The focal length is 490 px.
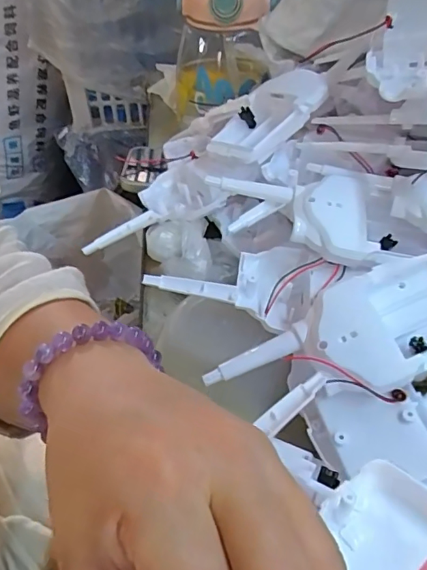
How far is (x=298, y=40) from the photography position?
16.59 inches

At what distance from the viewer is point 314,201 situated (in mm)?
315

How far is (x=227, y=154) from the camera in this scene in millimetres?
363

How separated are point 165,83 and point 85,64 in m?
0.440

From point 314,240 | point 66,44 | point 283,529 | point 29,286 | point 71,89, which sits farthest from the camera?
point 71,89

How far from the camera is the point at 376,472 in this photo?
0.596 feet

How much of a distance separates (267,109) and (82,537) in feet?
1.096

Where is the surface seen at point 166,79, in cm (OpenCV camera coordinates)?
(-6.3, -27.7, 64.9)

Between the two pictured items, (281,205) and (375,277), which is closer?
(375,277)

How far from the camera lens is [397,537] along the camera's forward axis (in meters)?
0.175

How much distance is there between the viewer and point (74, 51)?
970 millimetres

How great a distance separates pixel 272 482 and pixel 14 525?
28.8 cm

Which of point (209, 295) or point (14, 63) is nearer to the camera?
point (209, 295)

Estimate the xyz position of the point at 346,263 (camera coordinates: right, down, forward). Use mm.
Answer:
(83, -14, 312)

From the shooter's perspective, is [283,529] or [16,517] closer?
[283,529]

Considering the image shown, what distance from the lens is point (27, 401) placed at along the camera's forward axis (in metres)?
0.208

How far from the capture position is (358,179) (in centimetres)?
33.5

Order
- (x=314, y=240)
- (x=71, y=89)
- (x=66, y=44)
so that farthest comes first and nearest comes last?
1. (x=71, y=89)
2. (x=66, y=44)
3. (x=314, y=240)

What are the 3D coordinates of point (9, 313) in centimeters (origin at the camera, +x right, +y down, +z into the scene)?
(-10.9, 1.5, 26.0)

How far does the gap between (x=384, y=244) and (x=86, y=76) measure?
88.0 cm

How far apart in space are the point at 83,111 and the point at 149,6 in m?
0.320

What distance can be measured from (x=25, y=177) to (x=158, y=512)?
1409mm

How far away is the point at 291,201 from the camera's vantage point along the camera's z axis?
325mm
